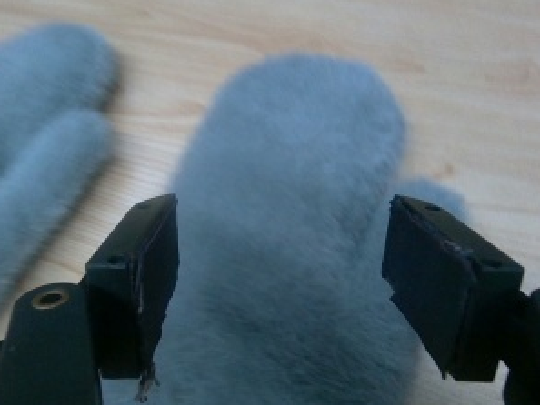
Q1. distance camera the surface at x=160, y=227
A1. 0.084m.

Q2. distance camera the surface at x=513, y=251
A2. 0.155m.

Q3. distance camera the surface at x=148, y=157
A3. 0.184m.

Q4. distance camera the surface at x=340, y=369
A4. 0.100m.

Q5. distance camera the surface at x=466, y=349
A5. 0.073m.

